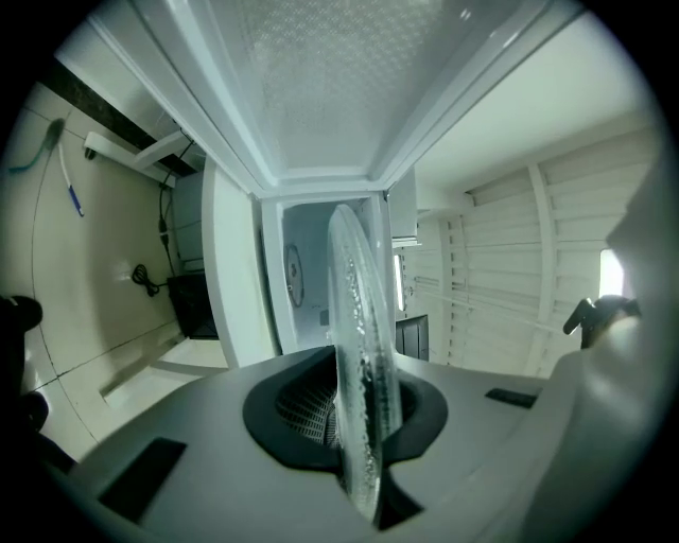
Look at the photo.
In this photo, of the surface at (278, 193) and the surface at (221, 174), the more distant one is the surface at (278, 193).
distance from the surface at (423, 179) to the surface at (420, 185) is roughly 14 centimeters
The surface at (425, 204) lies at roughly 171 centimeters from the camera.
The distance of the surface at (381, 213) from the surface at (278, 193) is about 19 centimeters.
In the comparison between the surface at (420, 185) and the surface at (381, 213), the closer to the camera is the surface at (381, 213).
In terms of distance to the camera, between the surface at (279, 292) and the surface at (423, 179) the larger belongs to the surface at (423, 179).
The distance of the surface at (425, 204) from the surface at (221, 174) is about 206 centimeters.
